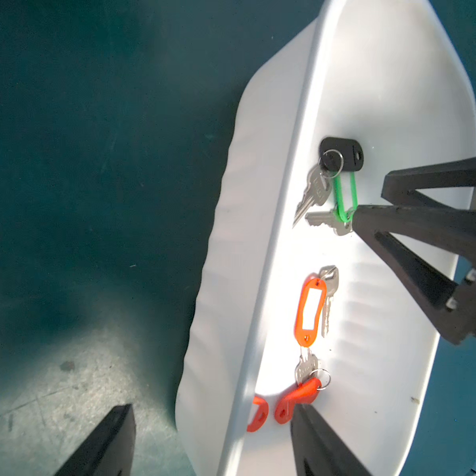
- How much lateral travel brings the tool tip in line with the black-tagged key (mm)? Digits only. Positive means right.
= 77
- hmm, the white storage box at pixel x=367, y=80... left of my hand or right?
= right
- Ignoring left-right and up-down, how far ahead of the fingers along the gripper's pointing direction is the white storage box (mm)? Digits only.
= 96
- Along the approach axis, how far is the black-tagged key ahead of the jaws (mm)? Digits only.
= 119
